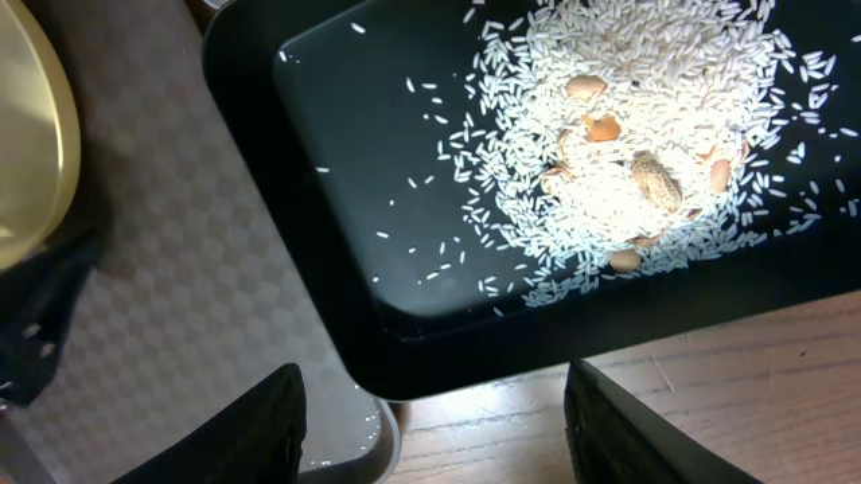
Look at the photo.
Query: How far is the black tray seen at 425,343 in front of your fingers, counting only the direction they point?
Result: The black tray seen at 425,343 is 12.2 cm ahead.
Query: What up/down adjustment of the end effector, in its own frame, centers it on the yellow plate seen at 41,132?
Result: You'd move 2.5 cm up.
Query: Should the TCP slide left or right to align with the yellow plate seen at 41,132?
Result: Left, no doubt.
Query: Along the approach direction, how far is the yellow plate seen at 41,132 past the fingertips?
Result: The yellow plate seen at 41,132: 17.2 cm.
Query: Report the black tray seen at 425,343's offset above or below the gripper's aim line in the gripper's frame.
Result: It's 8.0 cm down in the gripper's frame.
